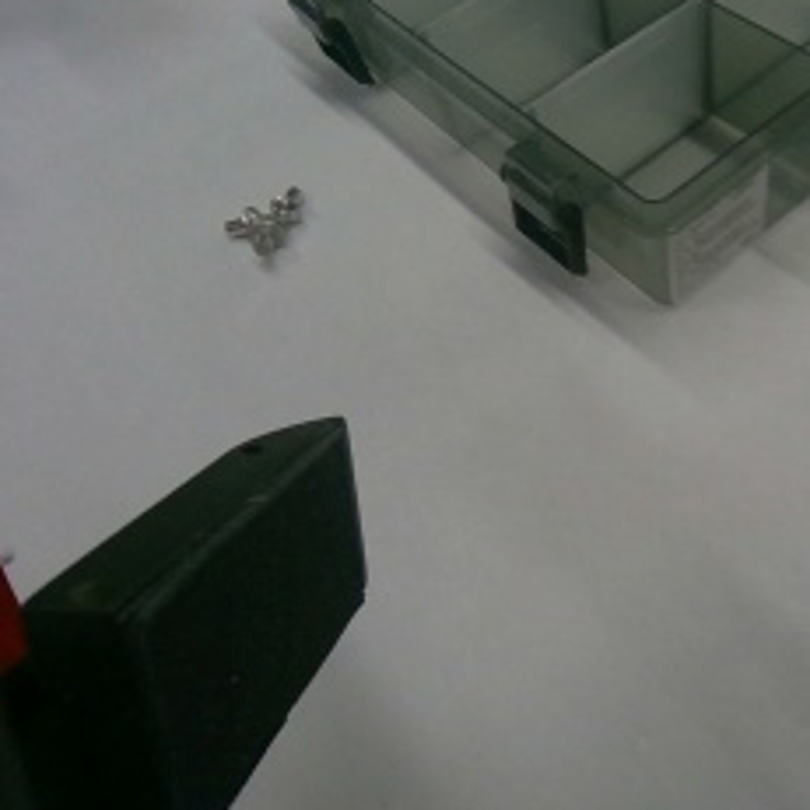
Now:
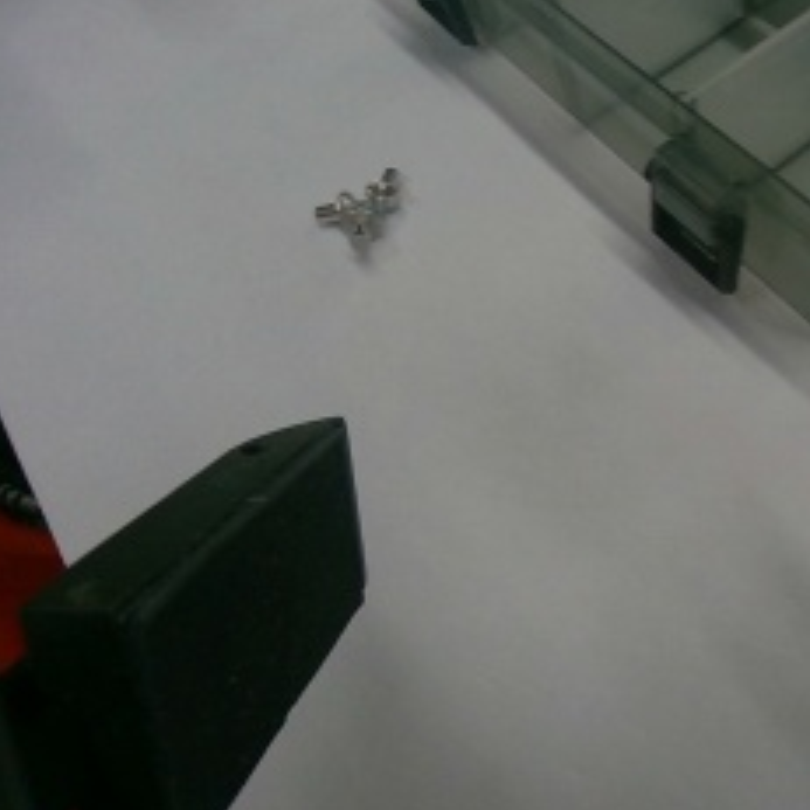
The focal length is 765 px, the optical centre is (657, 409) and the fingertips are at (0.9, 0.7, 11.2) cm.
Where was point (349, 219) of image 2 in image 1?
[255, 231]
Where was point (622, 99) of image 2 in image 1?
[485, 118]
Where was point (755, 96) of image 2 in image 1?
[593, 108]
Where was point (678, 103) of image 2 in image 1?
[520, 113]
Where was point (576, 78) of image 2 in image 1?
[451, 105]
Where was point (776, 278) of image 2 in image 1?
[619, 261]
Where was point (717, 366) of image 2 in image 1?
[572, 337]
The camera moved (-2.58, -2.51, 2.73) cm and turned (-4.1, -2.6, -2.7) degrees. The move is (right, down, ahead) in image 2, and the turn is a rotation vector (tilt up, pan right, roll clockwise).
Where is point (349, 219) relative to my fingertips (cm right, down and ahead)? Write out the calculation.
In image 1: (255, 231)
Lens distortion: small
Without the rotation = (255, 231) rotated by (4.1, 2.6, 2.7) degrees = (301, 159)
Disparity in y = 159 − 219 = -60 px
Pixels from centre = 159 − 409 = -250 px
Depth = (focal length × move down − pixels from centre × move ahead) / disparity = (765 × (-2.51) − (-250) × 2.73) / (-60) = (-1920.15 − (-682.5)) / (-60) = -1237.65 / (-60) = 20.6 cm
Right of the camera = (x − centre x) × depth / focal length = (349 − 657) × 20.6 / 765 = -8.3 cm
Down from the camera = (y − centre y) × depth / focal length = (219 − 409) × 20.6 / 765 = -5.1 cm
Offset = (right, down, depth) − fingertips = (-8.3, -5.1, 20.6) − (0.9, 0.7, 11.2) = (-9.2, -5.8, 9.4) cm
Between the fingers? no
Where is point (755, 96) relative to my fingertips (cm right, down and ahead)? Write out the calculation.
In image 1: (593, 108)
Lens distortion: small
Without the rotation = (593, 108) rotated by (4.1, 2.6, 2.7) degrees = (642, 42)
Disparity in x = 642 − 755 = -113 px
Pixels from centre = 642 − 657 = -15 px
Depth = (focal length × move right − pixels from centre × move ahead) / disparity = (765 × (-2.58) − (-15) × 2.73) / (-113) = (-1973.7 − (-40.95)) / (-113) = -1932.75 / (-113) = 17.1 cm
Right of the camera = (x − centre x) × depth / focal length = (755 − 657) × 17.1 / 765 = 2.2 cm
Down from the camera = (y − centre y) × depth / focal length = (96 − 409) × 17.1 / 765 = -7.0 cm
Offset = (right, down, depth) − fingertips = (2.2, -7.0, 17.1) − (0.9, 0.7, 11.2) = (1.3, -7.7, 5.9) cm
Between the fingers? no
